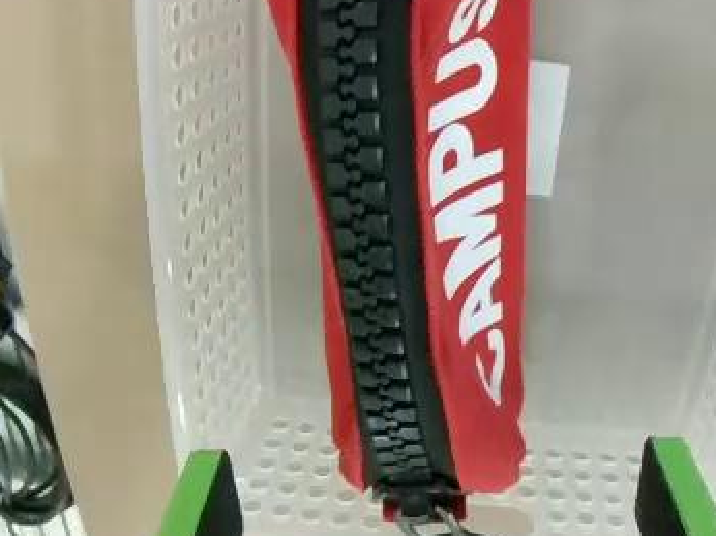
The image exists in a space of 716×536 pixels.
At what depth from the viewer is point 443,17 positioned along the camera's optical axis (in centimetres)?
16.8

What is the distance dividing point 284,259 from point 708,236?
0.168m

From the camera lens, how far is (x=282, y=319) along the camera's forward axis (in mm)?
315

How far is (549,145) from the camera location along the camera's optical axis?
0.264m

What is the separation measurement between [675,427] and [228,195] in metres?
0.213

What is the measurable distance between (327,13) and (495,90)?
8.3cm

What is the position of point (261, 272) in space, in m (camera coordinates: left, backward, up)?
(0.039, -0.304, -0.002)

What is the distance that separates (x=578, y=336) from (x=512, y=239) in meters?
0.064

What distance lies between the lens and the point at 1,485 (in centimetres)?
57.7

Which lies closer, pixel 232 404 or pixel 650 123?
pixel 650 123

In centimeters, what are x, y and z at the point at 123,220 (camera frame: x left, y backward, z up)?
(10.0, -31.1, 2.0)

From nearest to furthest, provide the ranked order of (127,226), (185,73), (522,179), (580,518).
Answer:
(185,73) → (522,179) → (580,518) → (127,226)

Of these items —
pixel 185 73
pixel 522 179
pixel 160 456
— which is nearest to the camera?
pixel 185 73

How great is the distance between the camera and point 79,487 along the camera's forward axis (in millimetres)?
389

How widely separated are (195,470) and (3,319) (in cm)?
42.6

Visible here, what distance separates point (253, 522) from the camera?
0.910 feet

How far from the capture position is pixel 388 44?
0.525ft

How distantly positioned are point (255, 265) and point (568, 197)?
0.124 m

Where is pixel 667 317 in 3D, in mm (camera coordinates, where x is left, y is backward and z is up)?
(-124, -286, -21)

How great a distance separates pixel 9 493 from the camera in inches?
22.17

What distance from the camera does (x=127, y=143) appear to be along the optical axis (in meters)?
0.295

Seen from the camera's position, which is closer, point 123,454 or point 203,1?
point 203,1

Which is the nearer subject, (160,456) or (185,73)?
(185,73)
